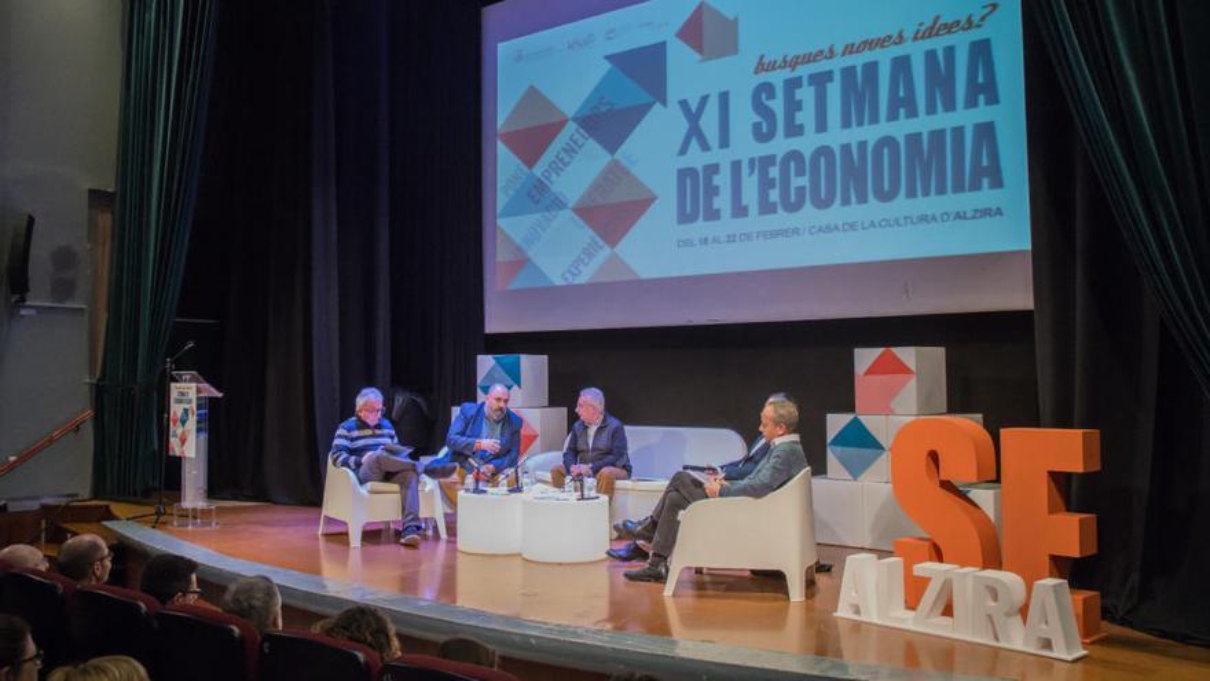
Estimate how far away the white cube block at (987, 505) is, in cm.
480.5
